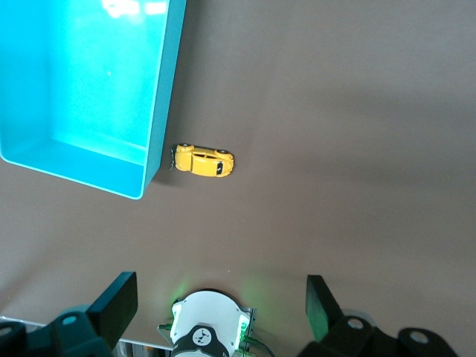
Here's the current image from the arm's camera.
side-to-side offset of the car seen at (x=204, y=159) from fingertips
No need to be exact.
left by 5 cm
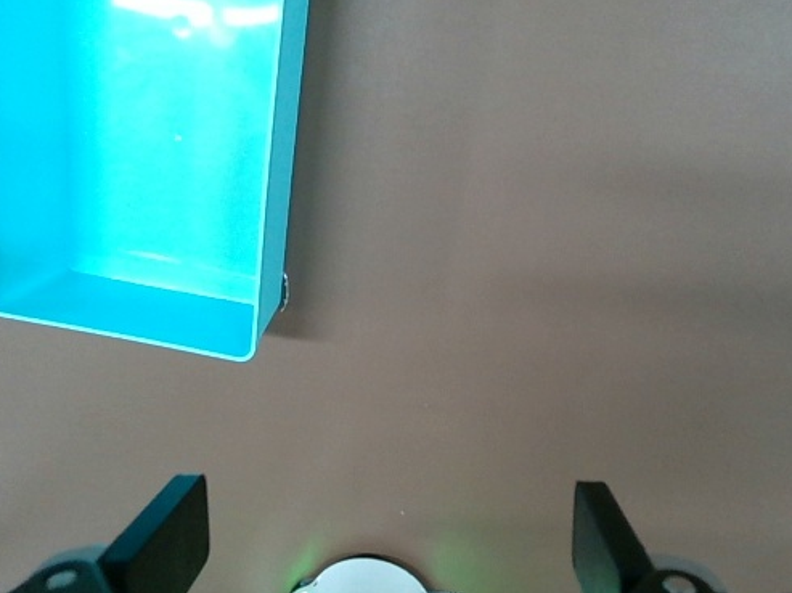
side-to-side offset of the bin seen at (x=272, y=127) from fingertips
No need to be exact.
left by 11 cm
